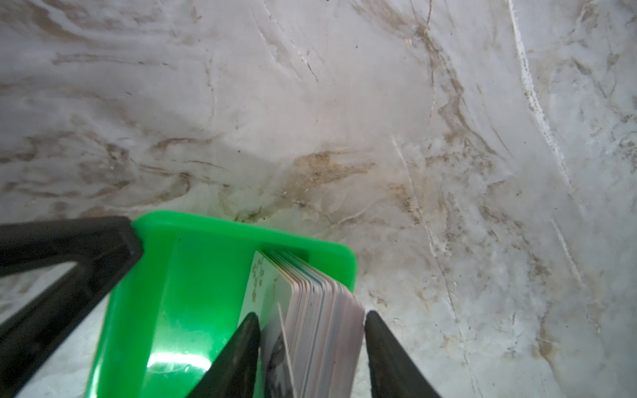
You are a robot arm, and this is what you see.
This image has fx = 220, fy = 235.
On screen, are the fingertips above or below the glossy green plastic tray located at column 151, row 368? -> Above.
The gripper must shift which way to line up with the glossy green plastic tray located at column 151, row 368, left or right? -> Left.
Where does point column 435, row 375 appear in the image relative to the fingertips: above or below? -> Below.
